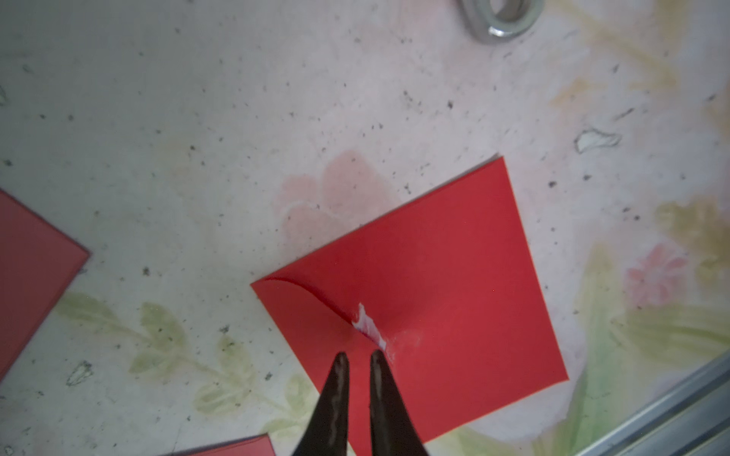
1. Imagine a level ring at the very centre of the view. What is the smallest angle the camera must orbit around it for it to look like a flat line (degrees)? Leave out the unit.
73
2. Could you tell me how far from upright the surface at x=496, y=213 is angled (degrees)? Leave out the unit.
89
